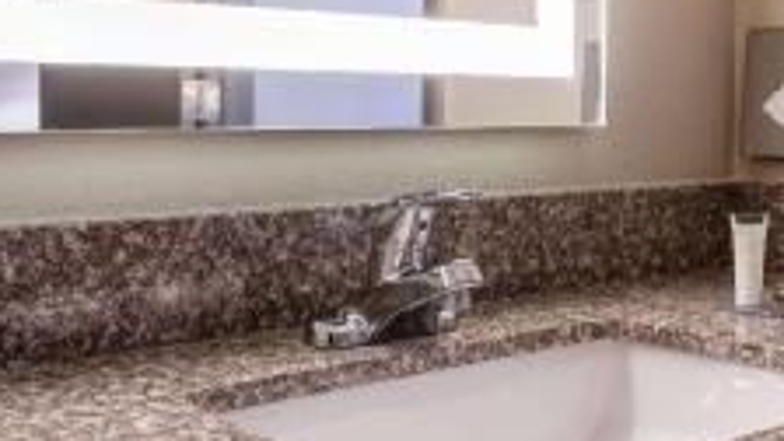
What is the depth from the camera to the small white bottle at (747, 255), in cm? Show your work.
Opposite edges: (748, 211), (748, 311)
Physical size parallel to the image plane ~ 9.7 cm
Size in the image = 311 - 211 = 100 px
Focal length ~ 1150 px
Depth = focal length * physical size / size in the image = 1150 * 9.7 / 100 = 111.5 cm
